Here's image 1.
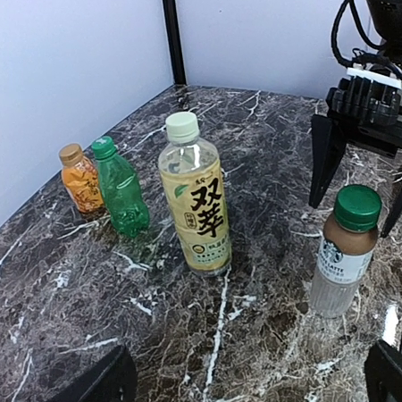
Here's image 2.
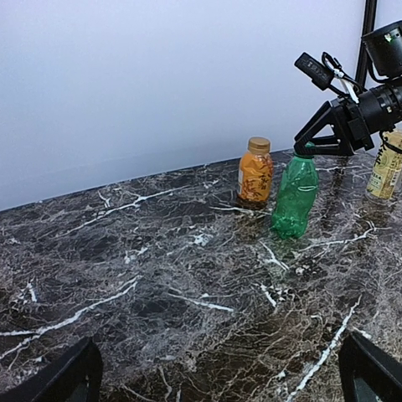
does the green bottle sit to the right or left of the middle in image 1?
left
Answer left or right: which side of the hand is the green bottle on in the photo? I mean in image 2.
right
